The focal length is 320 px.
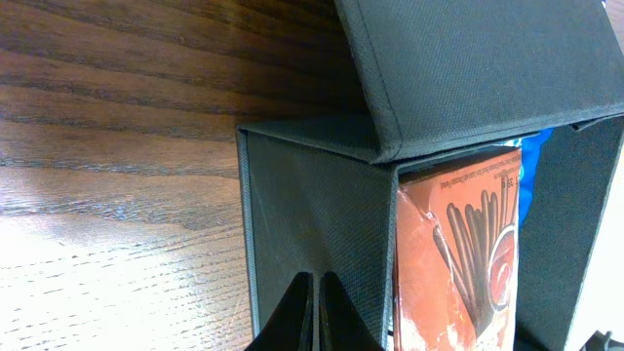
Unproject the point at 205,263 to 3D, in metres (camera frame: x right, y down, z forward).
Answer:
(-0.046, 0.037, 0.134)

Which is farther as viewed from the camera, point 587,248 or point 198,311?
point 587,248

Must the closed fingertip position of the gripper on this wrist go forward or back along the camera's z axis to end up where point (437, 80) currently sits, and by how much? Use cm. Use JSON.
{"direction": "back", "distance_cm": 2.0}

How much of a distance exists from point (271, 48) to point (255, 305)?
0.12m

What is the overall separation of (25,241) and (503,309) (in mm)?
167

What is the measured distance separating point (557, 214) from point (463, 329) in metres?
0.15

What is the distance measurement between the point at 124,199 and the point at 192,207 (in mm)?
24

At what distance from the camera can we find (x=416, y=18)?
0.08m

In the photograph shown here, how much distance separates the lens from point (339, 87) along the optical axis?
0.499 ft

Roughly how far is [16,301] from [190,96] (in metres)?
0.09

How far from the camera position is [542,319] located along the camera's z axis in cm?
22.9

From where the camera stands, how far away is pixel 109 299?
0.379 feet

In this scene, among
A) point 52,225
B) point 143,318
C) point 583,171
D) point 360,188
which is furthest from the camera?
point 583,171

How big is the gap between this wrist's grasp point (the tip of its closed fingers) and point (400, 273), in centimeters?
2.9

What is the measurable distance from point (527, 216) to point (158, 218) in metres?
0.23

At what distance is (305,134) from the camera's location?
9.7 centimetres

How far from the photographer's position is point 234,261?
14.2cm

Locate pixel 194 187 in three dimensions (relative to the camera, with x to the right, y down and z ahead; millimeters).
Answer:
(-47, 5, 124)

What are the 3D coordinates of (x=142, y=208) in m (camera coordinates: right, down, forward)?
(-0.063, 0.012, 0.115)

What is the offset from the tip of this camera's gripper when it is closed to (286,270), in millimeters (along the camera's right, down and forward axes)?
(-10, 2, 24)

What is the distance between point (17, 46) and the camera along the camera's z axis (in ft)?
0.28

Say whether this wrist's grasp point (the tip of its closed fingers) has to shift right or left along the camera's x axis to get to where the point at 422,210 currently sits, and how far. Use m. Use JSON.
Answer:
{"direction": "right", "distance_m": 0.029}

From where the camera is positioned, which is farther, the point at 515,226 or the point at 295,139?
the point at 515,226

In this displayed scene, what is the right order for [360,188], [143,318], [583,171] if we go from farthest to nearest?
[583,171]
[143,318]
[360,188]

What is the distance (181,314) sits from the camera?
0.13 metres

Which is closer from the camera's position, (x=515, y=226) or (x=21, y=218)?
(x=21, y=218)

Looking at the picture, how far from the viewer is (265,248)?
0.13 meters
